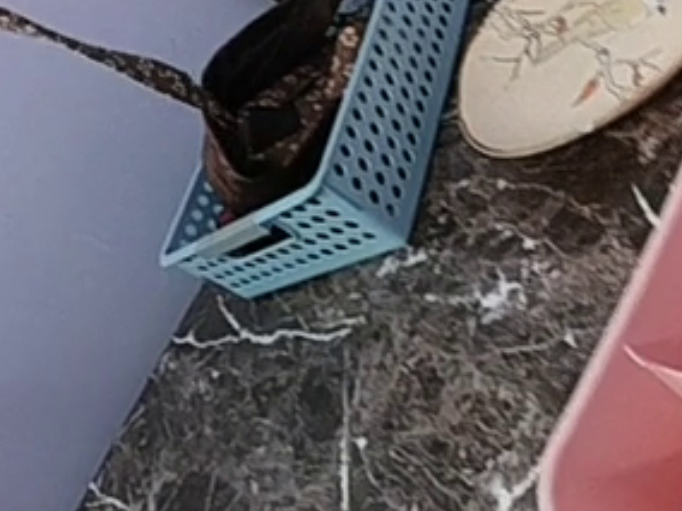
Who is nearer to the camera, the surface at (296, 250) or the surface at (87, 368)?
the surface at (296, 250)

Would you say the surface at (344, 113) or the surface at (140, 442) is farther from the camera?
the surface at (140, 442)

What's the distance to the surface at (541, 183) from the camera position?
45.8 centimetres

